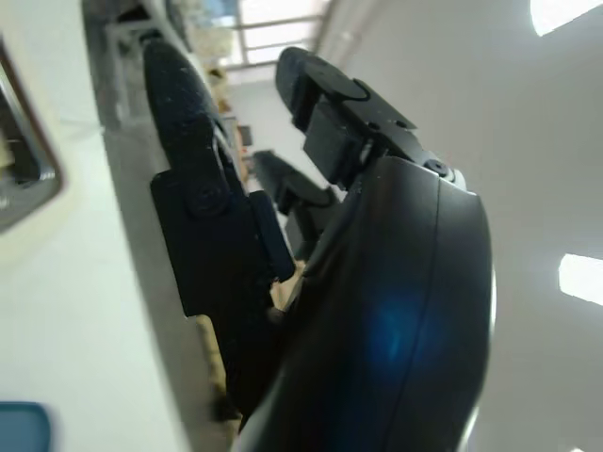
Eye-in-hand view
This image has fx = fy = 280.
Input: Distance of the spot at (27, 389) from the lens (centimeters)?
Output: 27.7
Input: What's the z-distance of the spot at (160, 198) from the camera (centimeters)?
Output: 7.4
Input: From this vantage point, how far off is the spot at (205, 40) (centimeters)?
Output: 173.9
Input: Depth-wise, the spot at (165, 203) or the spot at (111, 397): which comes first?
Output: spot at (165, 203)
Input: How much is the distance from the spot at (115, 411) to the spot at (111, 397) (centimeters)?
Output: 2.5
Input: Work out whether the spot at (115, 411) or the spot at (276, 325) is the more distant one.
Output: spot at (115, 411)
